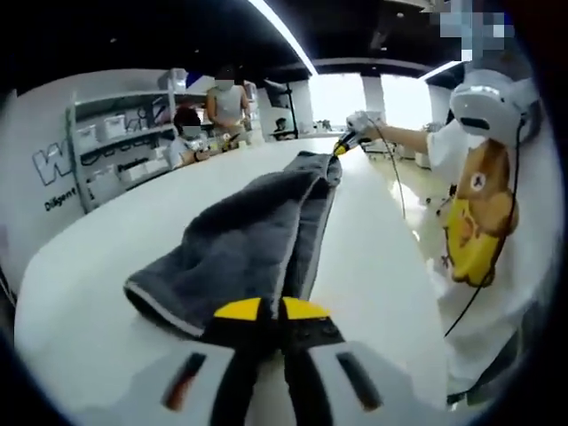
<question>the point at x=263, y=106 further from lens than the point at x=217, y=102</question>
<answer>yep</answer>
<question>Am I right that the point at x=378, y=70 is closer to the camera than the point at x=343, y=269, or not?</question>
<answer>nope</answer>
<question>Between the point at x=410, y=234 and the point at x=321, y=83, which is nearer the lens?</question>
<answer>the point at x=410, y=234</answer>
